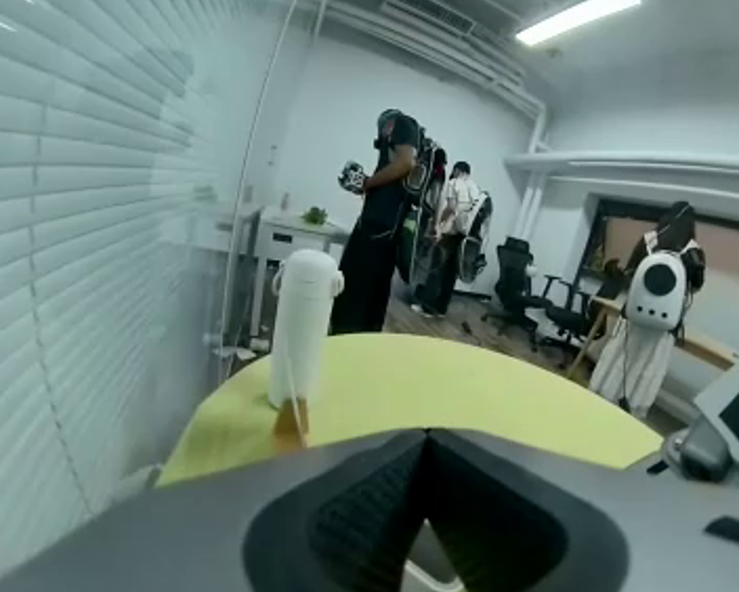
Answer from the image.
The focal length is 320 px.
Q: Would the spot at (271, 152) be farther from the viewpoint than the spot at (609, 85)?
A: No
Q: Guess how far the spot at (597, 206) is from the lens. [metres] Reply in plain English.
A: Maybe 2.96 m.
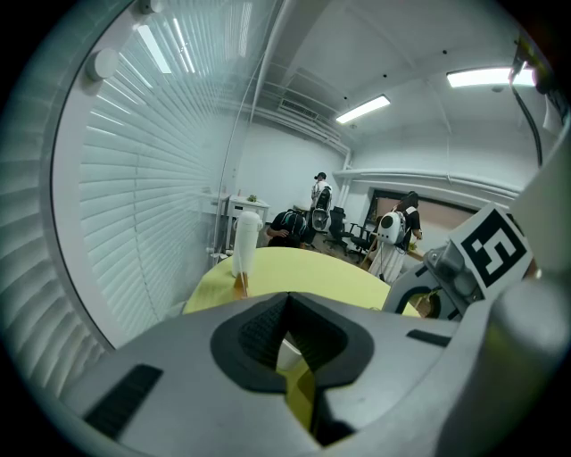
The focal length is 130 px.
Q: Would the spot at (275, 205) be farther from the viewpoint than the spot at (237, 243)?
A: Yes
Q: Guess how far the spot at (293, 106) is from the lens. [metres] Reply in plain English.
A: Maybe 2.31 m.
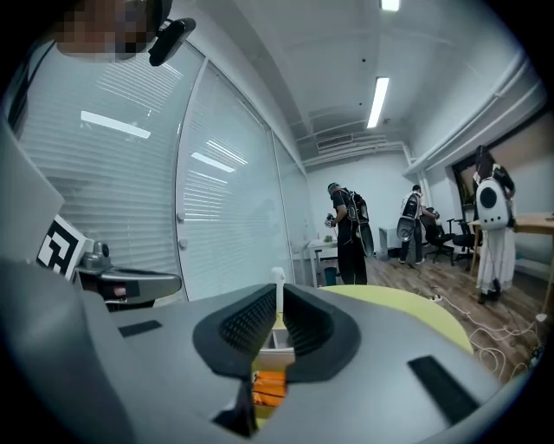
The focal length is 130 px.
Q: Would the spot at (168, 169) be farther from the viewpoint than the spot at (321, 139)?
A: No
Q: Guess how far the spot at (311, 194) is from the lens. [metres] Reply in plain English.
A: Maybe 3.32 m.
